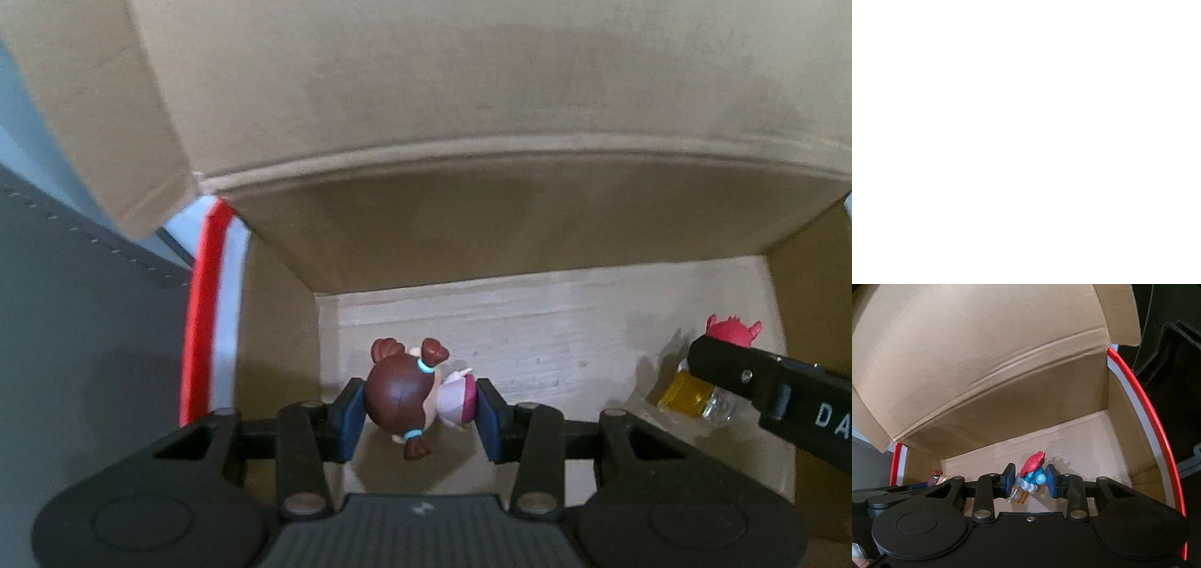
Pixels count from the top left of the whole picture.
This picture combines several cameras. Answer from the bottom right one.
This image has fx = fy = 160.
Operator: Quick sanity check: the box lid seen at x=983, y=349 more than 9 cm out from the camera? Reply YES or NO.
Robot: YES
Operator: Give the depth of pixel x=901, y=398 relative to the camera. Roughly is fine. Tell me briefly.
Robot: Pixel x=901, y=398 appears at a camera distance of 0.14 m.
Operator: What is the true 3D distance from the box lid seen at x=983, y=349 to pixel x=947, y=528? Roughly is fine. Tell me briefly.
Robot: The distance separating the box lid seen at x=983, y=349 and pixel x=947, y=528 is roughly 0.12 m.
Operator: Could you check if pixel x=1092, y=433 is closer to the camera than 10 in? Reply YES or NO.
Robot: YES
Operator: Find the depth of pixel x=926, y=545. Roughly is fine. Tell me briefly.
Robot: From where the picture was taken, pixel x=926, y=545 is about 0.03 m away.
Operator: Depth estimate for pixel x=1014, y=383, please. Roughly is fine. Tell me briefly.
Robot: Relative to the camera, pixel x=1014, y=383 sits at a depth of 0.14 m.
